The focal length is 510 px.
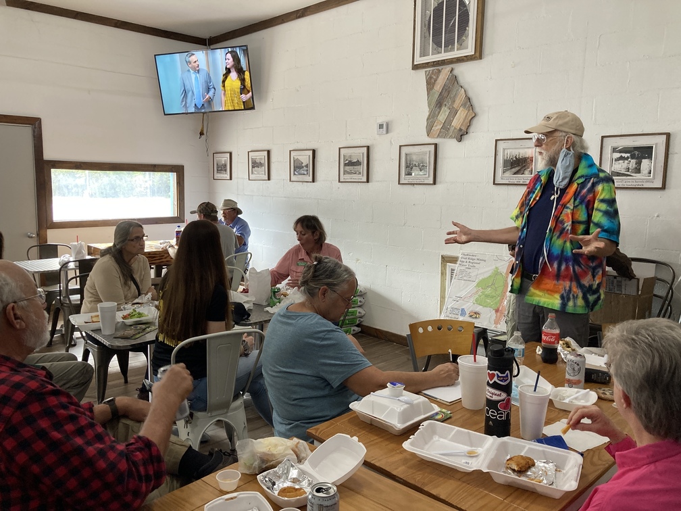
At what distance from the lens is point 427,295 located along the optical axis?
4.92m

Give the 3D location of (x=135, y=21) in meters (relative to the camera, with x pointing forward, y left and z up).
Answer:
(6.64, 2.69, 3.06)

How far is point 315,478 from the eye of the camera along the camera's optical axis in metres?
1.30

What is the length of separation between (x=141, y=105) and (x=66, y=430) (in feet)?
21.6

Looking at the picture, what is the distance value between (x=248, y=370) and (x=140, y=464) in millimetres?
1558

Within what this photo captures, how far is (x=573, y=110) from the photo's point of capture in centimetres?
381

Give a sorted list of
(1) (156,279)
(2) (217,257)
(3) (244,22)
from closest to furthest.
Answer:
(2) (217,257) → (1) (156,279) → (3) (244,22)

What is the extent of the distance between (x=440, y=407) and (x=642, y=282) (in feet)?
7.24

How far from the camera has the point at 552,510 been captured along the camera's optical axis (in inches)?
47.1

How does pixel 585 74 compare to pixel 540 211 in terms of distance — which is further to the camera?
pixel 585 74

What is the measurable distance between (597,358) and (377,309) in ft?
10.8

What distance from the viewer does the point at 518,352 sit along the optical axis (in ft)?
7.11

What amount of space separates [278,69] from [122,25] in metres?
2.16

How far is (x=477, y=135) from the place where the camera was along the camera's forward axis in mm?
4398

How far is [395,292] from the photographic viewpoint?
5.22 m

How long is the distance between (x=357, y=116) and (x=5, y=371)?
15.5 feet

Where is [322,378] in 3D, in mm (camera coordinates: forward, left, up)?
(1861, 66, -454)

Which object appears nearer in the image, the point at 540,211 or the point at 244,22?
the point at 540,211

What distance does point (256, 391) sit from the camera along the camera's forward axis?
2881 mm

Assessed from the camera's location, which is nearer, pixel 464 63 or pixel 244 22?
pixel 464 63

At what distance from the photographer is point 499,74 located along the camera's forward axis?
4.21 meters

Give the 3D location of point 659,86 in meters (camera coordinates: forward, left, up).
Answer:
(3.38, -2.13, 1.13)

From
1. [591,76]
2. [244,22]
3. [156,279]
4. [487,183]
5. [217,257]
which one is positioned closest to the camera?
[217,257]
